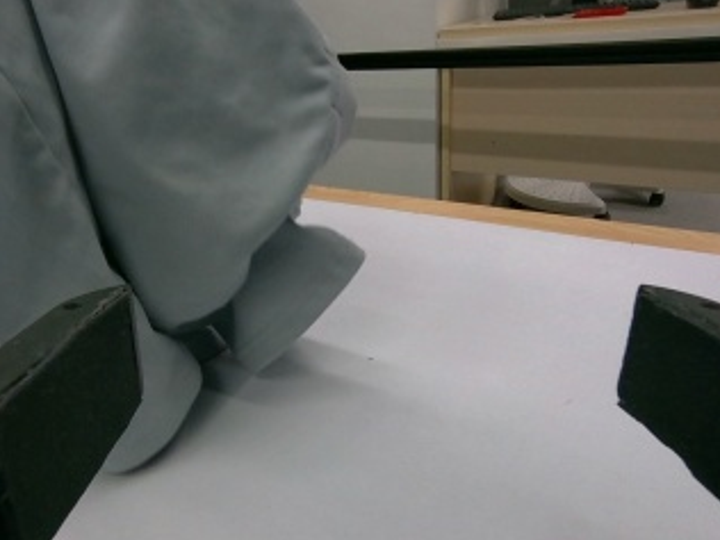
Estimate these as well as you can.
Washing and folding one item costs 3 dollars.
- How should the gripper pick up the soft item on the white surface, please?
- Pinch a raised fold gently
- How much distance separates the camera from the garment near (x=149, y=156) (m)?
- 0.205 metres
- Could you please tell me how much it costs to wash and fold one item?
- 3 dollars
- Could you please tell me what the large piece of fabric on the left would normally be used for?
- Wearing as clothing
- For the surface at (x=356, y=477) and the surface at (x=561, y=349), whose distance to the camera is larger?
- the surface at (x=561, y=349)
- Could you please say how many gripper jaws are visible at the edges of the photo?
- There are two gripper jaws visible.
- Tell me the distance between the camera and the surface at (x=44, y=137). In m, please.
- 0.193 metres
